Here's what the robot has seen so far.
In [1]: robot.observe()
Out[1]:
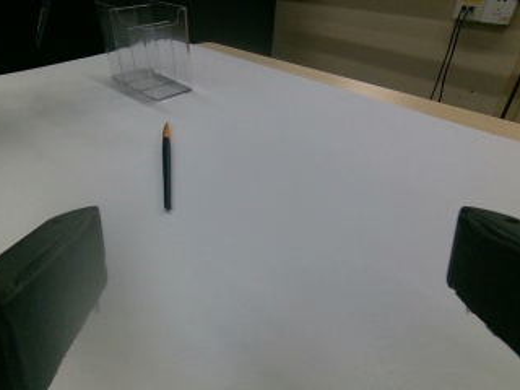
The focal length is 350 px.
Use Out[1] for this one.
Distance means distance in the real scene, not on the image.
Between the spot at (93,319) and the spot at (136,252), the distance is 52 mm.
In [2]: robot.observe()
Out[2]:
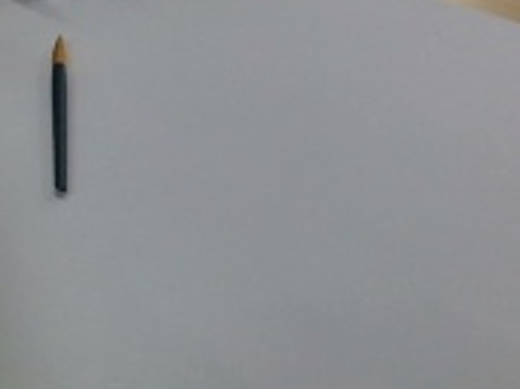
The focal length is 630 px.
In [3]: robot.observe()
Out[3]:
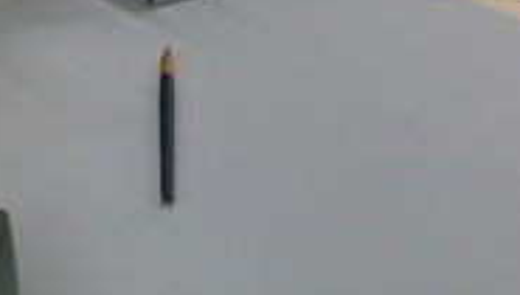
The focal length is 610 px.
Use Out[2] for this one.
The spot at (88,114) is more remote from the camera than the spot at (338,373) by 107 mm.
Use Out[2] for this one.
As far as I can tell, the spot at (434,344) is 214 mm from the camera.
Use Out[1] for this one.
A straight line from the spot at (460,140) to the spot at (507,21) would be 1160 mm long.
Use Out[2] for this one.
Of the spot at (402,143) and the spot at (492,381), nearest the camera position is the spot at (492,381).
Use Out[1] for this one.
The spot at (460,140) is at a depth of 361 mm.
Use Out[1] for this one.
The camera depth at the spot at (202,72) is 523 mm.
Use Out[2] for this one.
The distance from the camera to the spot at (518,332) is 220 mm.
